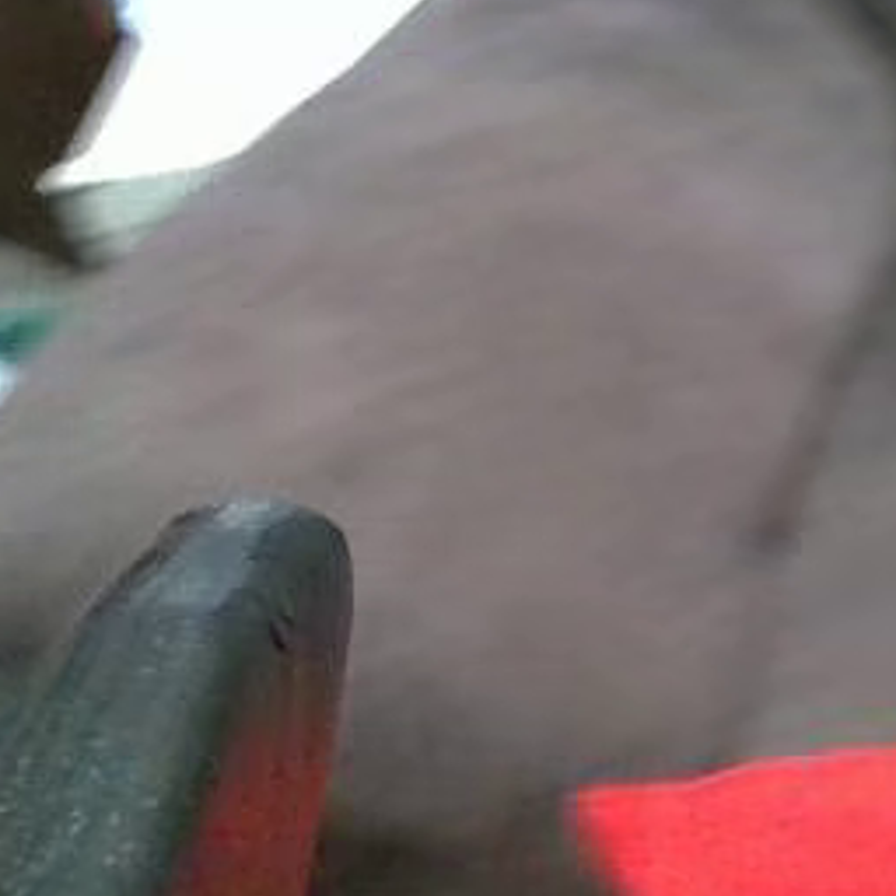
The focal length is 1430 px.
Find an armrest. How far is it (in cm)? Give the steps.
Position in the image: (512, 309)
Endpoints: (64, 326), (770, 542)
Size in the image = √((770 − 64)² + (542 − 326)²) = 738 px
Physical size ≈ 24.4 cm
Depth = focal length × physical size / size in the image = 1430 × 24.4 / 738 = 47.3 cm
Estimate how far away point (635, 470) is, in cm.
44.6
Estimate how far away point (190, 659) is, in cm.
7.3
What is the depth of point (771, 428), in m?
0.535
